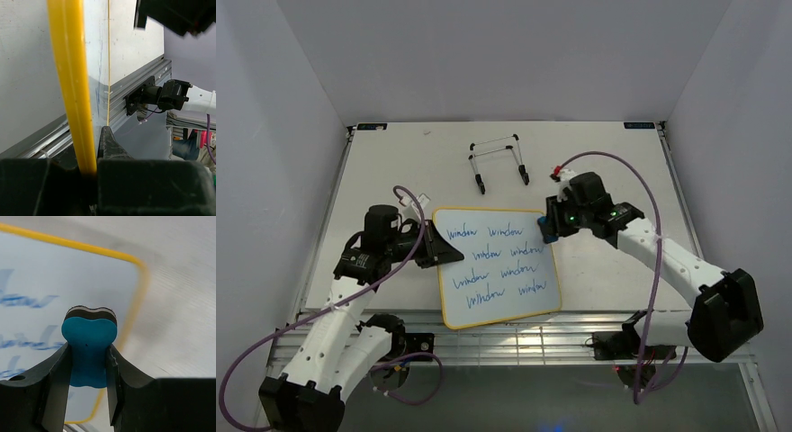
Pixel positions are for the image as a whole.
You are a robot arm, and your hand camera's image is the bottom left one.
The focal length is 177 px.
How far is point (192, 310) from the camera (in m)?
0.24
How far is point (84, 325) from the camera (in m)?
0.12
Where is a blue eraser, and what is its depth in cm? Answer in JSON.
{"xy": [89, 346], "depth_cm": 13.0}
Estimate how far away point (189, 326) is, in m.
0.24
